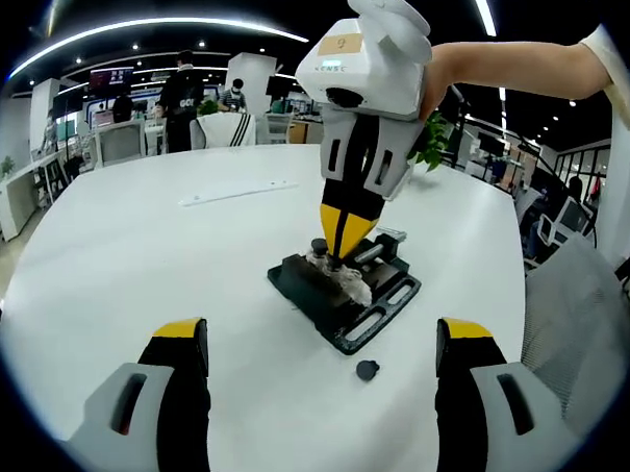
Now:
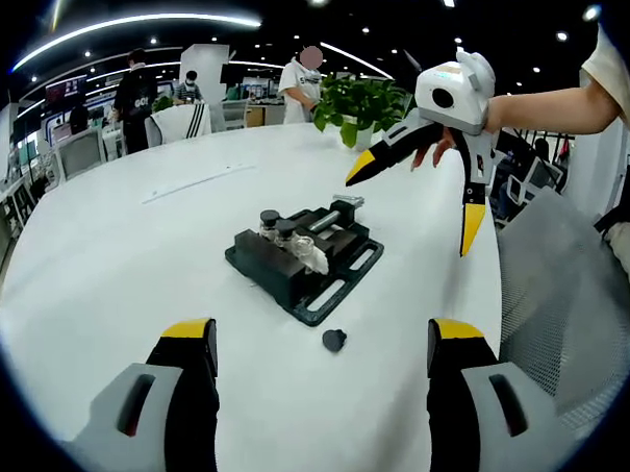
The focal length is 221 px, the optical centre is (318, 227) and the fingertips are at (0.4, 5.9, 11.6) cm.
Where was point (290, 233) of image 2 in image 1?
[339, 265]
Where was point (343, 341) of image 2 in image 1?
[375, 372]
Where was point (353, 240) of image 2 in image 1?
[394, 275]
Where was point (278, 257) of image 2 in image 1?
[324, 286]
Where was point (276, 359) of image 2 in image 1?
[309, 383]
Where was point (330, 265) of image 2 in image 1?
[373, 298]
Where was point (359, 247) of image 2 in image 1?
[398, 282]
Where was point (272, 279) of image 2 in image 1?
[315, 306]
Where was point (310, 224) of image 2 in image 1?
[356, 255]
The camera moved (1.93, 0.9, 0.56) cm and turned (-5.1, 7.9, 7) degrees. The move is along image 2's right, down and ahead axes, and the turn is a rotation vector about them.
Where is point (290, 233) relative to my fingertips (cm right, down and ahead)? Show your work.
Same point in image 1: (339, 265)
Lens distortion: small
Without the rotation = (339, 265) rotated by (5.1, -7.9, -7) degrees = (312, 244)
Parallax in x = 312 − 290 = 22 px
Pixels from centre = 312 − 318 = -6 px
Depth = (focal length × move right − pixels from centre × move ahead) / parallax = (221 × 1.93 − (-6) × 0.56) / 22 = (426.53 − (-3.36)) / 22 = 429.89 / 22 = 19.5 cm
Right of the camera = (x − centre x) × depth / focal length = (290 − 318) × 19.5 / 221 = -2.5 cm
Down from the camera = (y − centre y) × depth / focal length = (233 − 227) × 19.5 / 221 = 0.5 cm
Offset = (right, down, depth) − fingertips = (-2.5, 0.5, 19.5) − (0.4, 5.9, 11.6) = (-2.9, -5.4, 7.9) cm
If I closed now, would that point be between the fingertips? no
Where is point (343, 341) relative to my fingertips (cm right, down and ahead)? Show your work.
Same point in image 1: (375, 372)
Lens distortion: too large to triangulate
Depth ≈ 15.9 cm
Right of the camera ≈ 2.0 cm
Down from the camera ≈ 9.1 cm
Offset = (right, down, depth) − fingertips = (2.0, 9.1, 15.9) − (0.4, 5.9, 11.6) = (1.6, 3.2, 4.3) cm
If I closed now, would that point be between the fingertips? no
